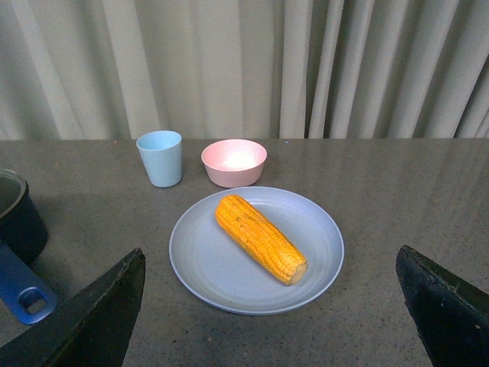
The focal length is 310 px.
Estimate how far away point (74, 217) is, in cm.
48.0
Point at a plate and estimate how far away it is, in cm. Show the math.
Pixel: (211, 265)
Edge pixels: (170, 250), (344, 250)
Size in pixels = 344 - 170 = 174 px
Physical size ≈ 21.7 cm
Distance from the camera = focal length · physical size / size in pixels = 310 · 21.7 / 174 = 38.7 cm
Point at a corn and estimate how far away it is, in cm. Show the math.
Pixel: (247, 225)
Edge pixels: (247, 253), (273, 225)
Size in pixels = √((273 - 247)² + (253 - 225)²) = 38 px
Physical size ≈ 4.7 cm
Distance from the camera = focal length · physical size / size in pixels = 310 · 4.7 / 38 = 38.3 cm
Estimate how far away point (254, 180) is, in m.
0.55
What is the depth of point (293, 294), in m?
0.35
